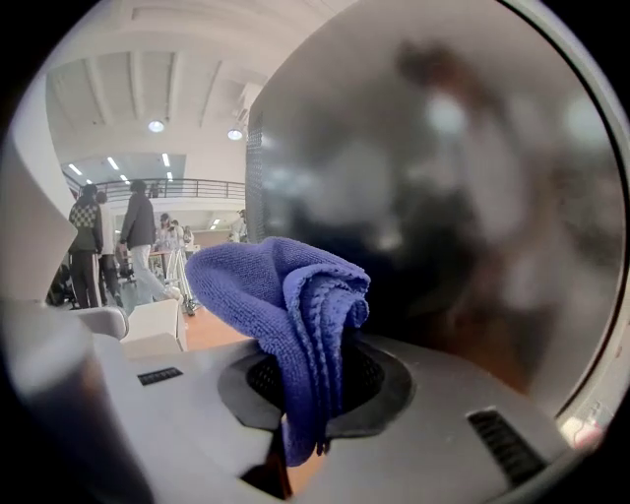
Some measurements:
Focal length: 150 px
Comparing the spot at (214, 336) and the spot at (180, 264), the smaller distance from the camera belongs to the spot at (214, 336).
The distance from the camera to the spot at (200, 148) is 401 cm.
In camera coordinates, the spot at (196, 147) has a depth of 389 cm.
